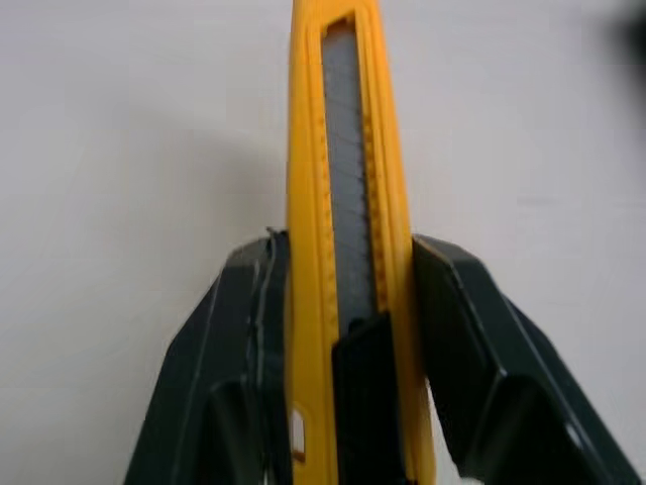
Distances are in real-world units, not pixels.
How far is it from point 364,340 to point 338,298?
1.0cm

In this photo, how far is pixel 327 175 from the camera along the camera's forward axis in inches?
3.83

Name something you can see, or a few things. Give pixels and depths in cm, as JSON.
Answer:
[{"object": "knife", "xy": [347, 152], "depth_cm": 10.0}]

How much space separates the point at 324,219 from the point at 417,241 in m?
0.021

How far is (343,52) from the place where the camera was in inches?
4.41

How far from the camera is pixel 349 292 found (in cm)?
8.6

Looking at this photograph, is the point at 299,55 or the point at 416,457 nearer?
the point at 416,457

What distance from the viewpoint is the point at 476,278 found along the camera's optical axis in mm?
67

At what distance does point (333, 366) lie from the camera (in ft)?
0.264

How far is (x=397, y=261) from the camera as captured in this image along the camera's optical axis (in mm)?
85

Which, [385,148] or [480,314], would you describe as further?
[385,148]

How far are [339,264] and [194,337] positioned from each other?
0.121 ft

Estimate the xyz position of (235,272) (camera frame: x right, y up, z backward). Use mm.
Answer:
(-15, -5, -69)

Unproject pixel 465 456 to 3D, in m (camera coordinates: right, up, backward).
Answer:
(0.023, -0.035, -0.064)

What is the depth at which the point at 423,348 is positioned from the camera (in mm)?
80

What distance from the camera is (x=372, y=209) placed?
93mm

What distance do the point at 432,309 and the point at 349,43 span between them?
0.263 ft
